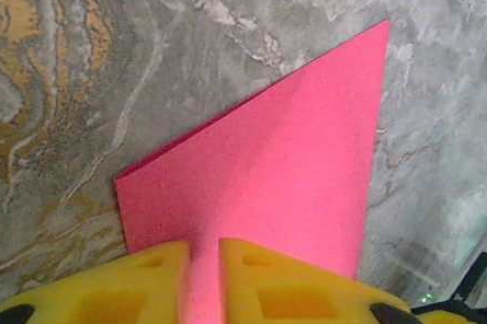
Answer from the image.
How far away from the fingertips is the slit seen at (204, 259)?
0.4 cm
